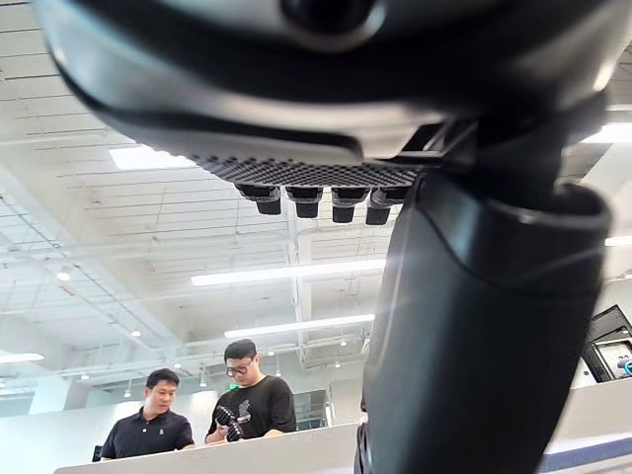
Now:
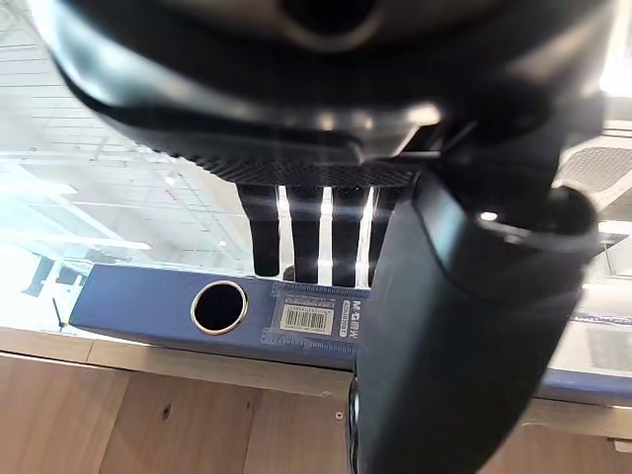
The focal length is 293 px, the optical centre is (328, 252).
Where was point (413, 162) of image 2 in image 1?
on the gripper
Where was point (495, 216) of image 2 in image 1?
moved
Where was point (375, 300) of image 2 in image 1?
moved
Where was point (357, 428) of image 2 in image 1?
on the gripper
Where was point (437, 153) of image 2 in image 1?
on the gripper
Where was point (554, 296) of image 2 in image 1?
on the gripper
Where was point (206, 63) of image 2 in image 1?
on the gripper
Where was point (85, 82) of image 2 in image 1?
on the gripper
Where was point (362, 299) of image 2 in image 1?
out of view
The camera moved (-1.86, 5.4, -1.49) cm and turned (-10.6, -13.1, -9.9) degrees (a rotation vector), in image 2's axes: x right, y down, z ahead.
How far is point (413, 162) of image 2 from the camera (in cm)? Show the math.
In image 1: it moves with the camera, so can't triangulate
Depth ≈ 6.3 cm
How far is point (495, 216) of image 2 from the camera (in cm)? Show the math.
In image 1: it moved, so can't triangulate
Depth ≈ 4.4 cm
